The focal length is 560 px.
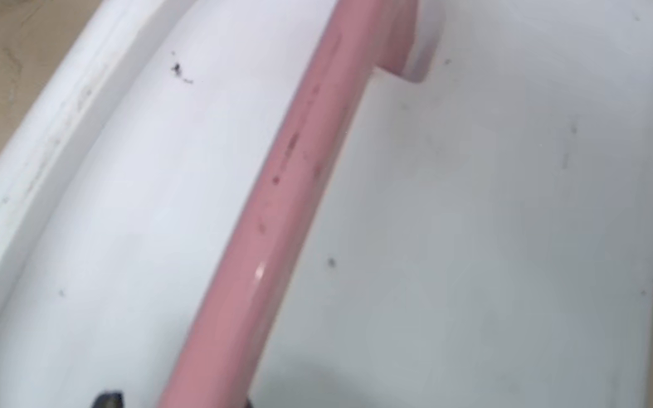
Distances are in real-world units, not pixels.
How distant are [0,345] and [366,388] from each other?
7.5 centimetres

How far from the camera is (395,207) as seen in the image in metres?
0.142

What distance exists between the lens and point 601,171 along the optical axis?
0.520ft

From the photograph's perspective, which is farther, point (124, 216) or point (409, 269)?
point (409, 269)

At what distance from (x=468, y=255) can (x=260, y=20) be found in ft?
0.238

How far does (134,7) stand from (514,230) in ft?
0.335

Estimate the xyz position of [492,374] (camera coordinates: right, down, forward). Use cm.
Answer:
(3.1, 3.1, 13.6)

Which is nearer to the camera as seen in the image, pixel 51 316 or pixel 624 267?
pixel 51 316

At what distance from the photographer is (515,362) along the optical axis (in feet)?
0.452

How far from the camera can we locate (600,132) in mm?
162

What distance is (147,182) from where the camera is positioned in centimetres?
12.1

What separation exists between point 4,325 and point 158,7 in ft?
0.254

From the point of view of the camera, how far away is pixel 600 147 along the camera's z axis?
161mm

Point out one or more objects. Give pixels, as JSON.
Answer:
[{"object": "pink handle", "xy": [297, 157]}]

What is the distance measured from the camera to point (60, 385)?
4.11 inches

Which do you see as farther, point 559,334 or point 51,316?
point 559,334

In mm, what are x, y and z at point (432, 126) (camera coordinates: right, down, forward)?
(24, -19, 151)

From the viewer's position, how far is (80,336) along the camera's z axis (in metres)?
0.108
